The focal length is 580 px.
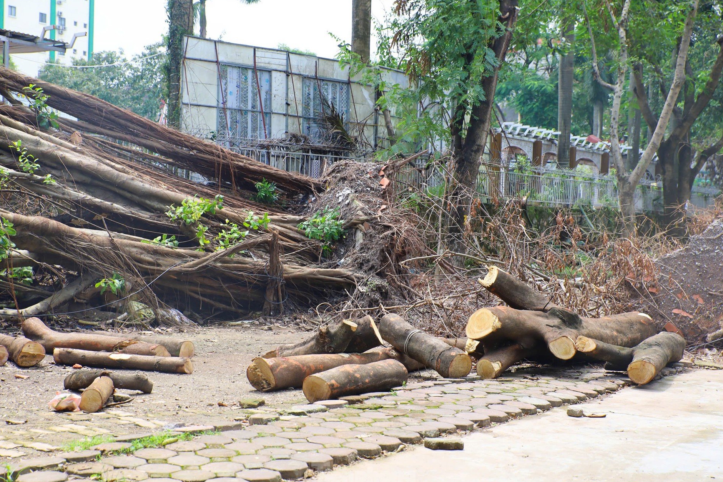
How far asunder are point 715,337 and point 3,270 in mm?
8596

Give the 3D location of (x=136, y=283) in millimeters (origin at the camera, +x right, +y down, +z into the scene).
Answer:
(-2974, 562, 7633)

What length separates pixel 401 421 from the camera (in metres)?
3.63

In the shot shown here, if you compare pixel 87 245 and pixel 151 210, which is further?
pixel 151 210

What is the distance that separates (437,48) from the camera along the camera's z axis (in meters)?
10.9

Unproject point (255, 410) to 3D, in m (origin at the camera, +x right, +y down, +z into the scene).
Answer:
(-0.71, 1.14, 3.87)

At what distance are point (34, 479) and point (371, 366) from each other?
8.55 feet

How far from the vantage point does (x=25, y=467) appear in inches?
98.0

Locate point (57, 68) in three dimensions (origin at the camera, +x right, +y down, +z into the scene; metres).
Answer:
(-18.05, -10.25, 34.30)

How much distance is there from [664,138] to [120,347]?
20.5 metres

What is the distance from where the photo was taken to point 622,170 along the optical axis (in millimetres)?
14231

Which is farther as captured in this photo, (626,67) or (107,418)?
(626,67)

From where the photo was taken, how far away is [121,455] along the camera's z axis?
9.10ft

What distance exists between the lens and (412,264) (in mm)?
9099

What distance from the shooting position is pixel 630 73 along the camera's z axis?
19832 mm

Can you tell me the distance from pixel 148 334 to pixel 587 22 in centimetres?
1395

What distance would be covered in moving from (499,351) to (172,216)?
530 cm

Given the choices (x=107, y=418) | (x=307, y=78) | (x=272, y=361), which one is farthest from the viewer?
(x=307, y=78)

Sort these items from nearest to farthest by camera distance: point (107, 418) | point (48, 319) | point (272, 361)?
1. point (107, 418)
2. point (272, 361)
3. point (48, 319)

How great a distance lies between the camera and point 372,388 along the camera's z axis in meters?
4.53

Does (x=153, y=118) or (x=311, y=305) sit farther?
(x=153, y=118)

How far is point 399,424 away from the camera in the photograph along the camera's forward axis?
3.54m

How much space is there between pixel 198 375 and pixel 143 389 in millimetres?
860
